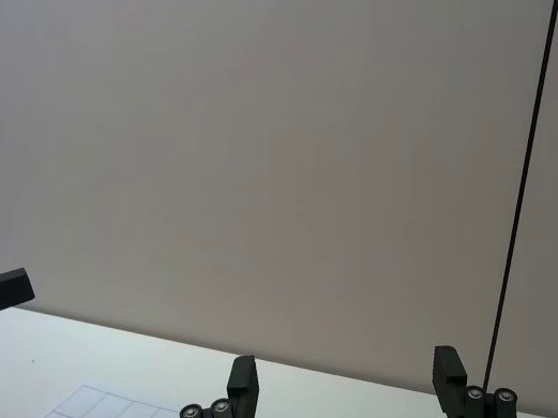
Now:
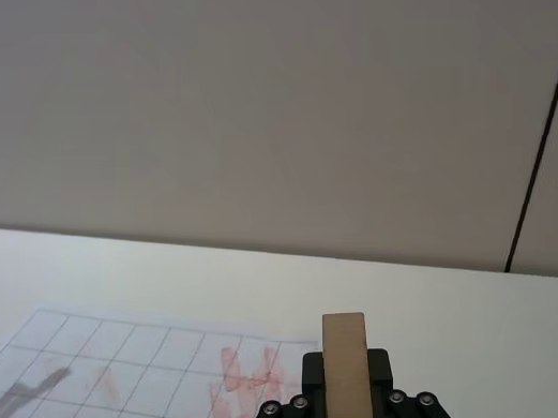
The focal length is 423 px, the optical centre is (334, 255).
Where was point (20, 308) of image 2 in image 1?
[69, 382]
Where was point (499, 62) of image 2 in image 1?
[461, 235]
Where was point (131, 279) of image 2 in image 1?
[162, 370]
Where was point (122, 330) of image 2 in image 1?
[147, 411]
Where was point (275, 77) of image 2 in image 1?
[303, 229]
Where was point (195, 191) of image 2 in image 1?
[229, 305]
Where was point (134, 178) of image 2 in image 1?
[184, 289]
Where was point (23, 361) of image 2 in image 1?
out of view
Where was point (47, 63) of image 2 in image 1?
[145, 203]
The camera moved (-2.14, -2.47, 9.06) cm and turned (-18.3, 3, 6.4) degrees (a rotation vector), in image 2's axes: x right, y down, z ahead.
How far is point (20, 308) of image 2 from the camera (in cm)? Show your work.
Same point in image 1: (69, 382)
Lens distortion: small
Without the rotation = (69, 382) rotated by (18.3, -3, -6.4) degrees = (61, 274)
Parallax in x = 61 - 20 = 41 px
Pixels from centre = 61 - 334 = -273 px
Depth = (focal length * move right - pixels from centre * move ahead) / parallax = (423 * (-2.14) - (-273) * 9.06) / 41 = (-905.22 - (-2473.38)) / 41 = 1568.16 / 41 = 38.2 cm
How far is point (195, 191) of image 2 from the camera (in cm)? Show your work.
Same point in image 1: (229, 305)
Lens distortion: small
Without the rotation = (229, 305) rotated by (18.3, -3, -6.4) degrees = (203, 182)
Parallax in y = 182 - 191 = -9 px, too small to triangulate
Depth by eye: about 39.9 cm
